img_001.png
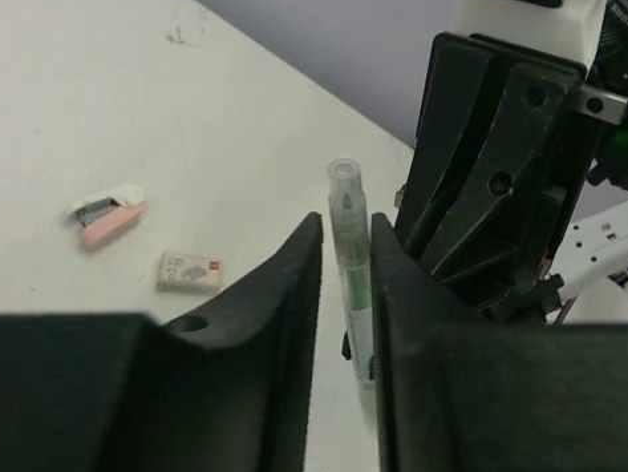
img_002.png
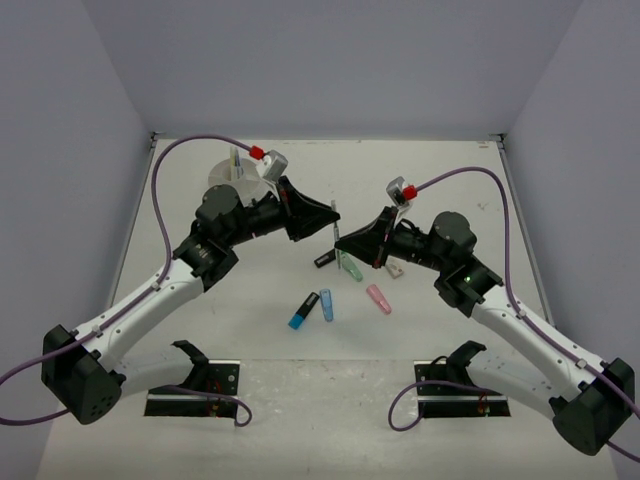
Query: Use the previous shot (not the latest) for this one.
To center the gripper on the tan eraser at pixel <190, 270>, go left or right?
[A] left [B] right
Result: [A]
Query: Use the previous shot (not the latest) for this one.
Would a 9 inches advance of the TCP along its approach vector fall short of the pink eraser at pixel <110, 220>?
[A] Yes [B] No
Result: [B]
